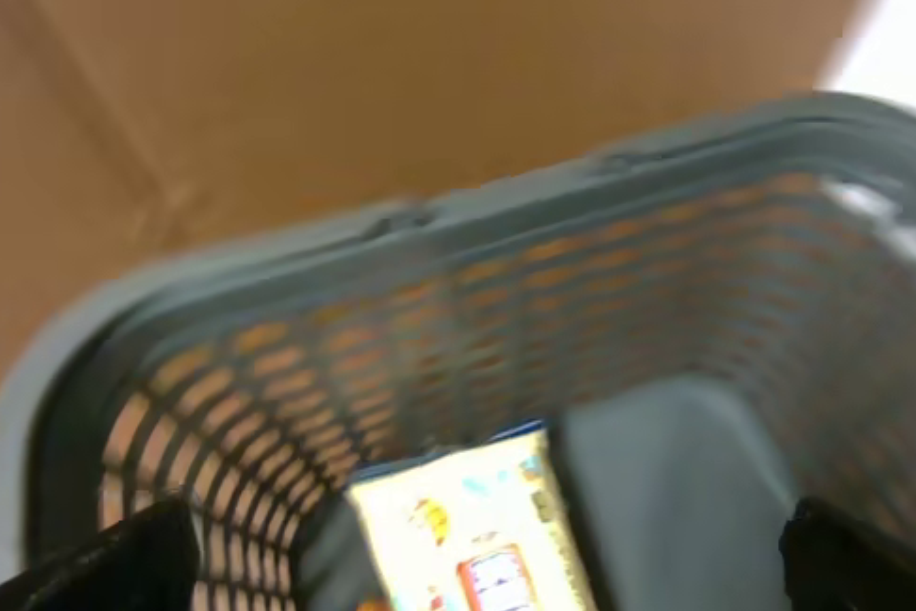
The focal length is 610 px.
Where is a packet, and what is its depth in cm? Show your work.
Position in the image: (462, 508)
Opposite edges: (386, 591), (570, 536)
Size in the image = √((570 − 386)² + (591 − 536)²) = 192 px
Real size ≈ 11.4 cm
Depth = focal length × real size / size in the image = 610 × 11.4 / 192 = 36.2 cm
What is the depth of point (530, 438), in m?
0.406
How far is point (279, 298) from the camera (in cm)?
26.9
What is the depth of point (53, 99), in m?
0.331
